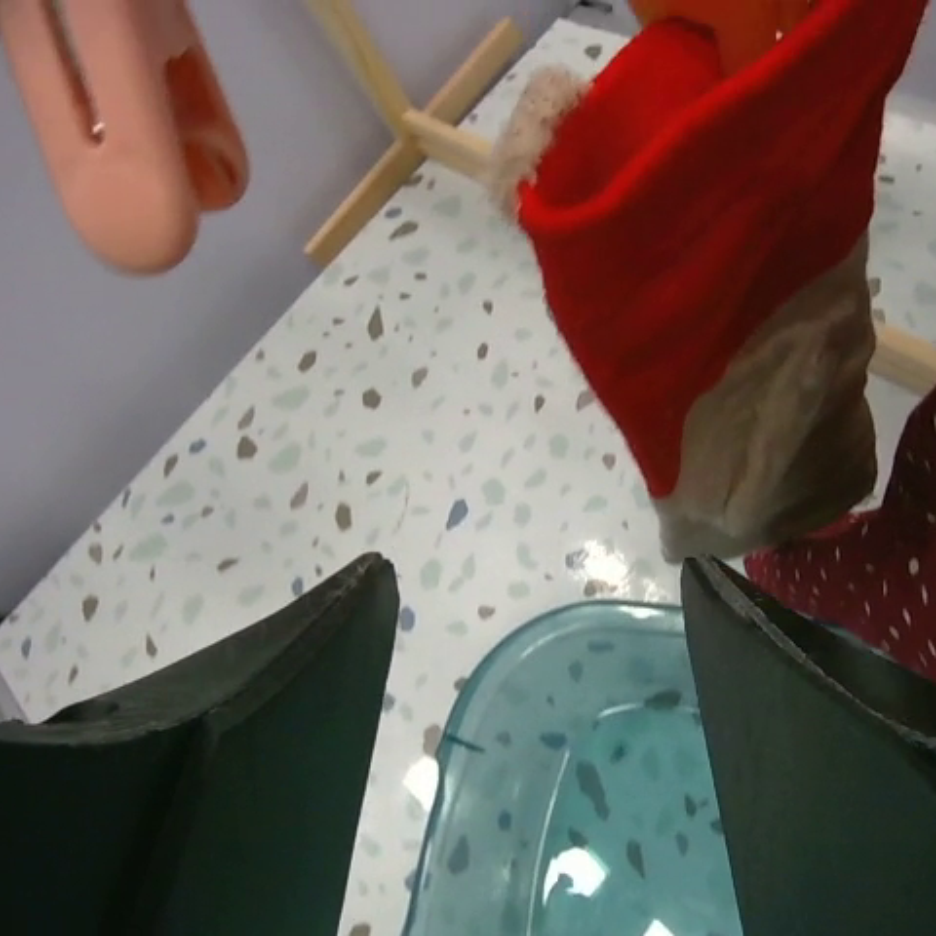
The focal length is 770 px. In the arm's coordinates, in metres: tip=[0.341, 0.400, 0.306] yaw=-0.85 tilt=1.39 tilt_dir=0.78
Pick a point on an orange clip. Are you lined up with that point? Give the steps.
Orange clip: pixel (143, 147)
Where the gripper would land if lowered vertically: (713, 773)
Error right in the image ~ -0.015 m
Error up in the image ~ 0.017 m
Image right, in the arm's axes = (cos(yaw), sin(yaw)) = (cos(-0.85), sin(-0.85)) = (0.660, -0.751)
Image up, in the arm's axes = (-sin(yaw), cos(yaw)) = (0.751, 0.660)
Move = error right * image right + error up * image up = -0.015 * (0.660, -0.751) + 0.017 * (0.751, 0.660) = (0.003, 0.022) m
Target = tip + move = (0.341, 0.400) + (0.003, 0.022) = (0.344, 0.422) m
Length of the move = sqrt(0.003**2 + 0.022**2) = 0.022 m
Lined up (within 0.02 m)? 0.022 >= 0.02, so no
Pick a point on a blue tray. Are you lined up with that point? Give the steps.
Blue tray: pixel (576, 827)
Where the gripper would land if lowered vertically: (713, 773)
Error right in the image ~ -0.073 m
Error up in the image ~ -0.024 m
Image right, in the arm's axes = (cos(yaw), sin(yaw)) = (cos(-0.85), sin(-0.85)) = (0.660, -0.751)
Image up, in the arm's axes = (-sin(yaw), cos(yaw)) = (0.751, 0.660)
Move = error right * image right + error up * image up = -0.073 * (0.660, -0.751) + (-0.024) * (0.751, 0.660) = (-0.066, 0.039) m
Target = tip + move = (0.341, 0.400) + (-0.066, 0.039) = (0.275, 0.439) m
Length of the move = sqrt((-0.066)**2 + 0.039**2) = 0.077 m
Lined up (within 0.02 m)? 0.077 >= 0.02, so no
